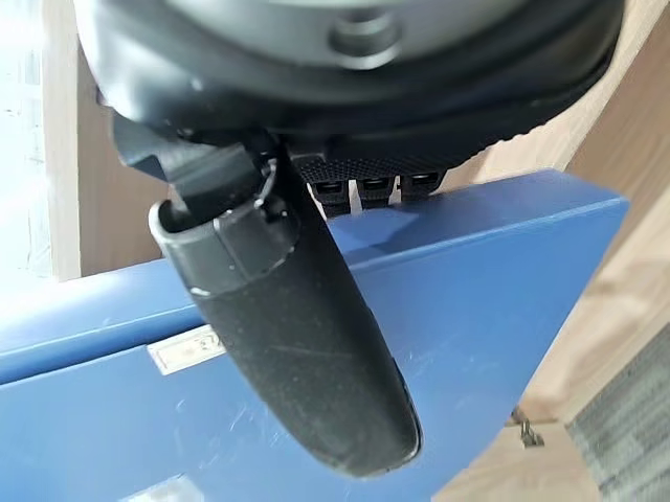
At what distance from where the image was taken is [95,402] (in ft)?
0.320

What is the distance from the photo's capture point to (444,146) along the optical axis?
0.068 meters

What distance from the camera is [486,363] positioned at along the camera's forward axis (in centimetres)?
14.5

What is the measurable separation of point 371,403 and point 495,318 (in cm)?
7.0

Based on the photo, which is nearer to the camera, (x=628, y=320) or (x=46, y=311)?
(x=46, y=311)

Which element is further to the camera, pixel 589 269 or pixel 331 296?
pixel 589 269

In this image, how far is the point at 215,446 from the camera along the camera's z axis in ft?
0.425

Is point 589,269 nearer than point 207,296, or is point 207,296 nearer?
point 207,296

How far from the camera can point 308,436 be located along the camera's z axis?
3.06 inches

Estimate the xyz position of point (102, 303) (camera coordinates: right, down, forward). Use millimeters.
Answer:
(-64, 12, 87)

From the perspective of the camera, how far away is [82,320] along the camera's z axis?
0.280 feet

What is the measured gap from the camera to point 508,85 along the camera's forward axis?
0.054m

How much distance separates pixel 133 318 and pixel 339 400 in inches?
2.30

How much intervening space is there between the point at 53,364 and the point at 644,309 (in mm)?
731

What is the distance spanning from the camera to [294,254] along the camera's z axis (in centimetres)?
6.0

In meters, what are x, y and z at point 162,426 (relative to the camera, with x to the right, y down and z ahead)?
(-0.059, 0.058, 0.110)

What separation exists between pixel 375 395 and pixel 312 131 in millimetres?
60
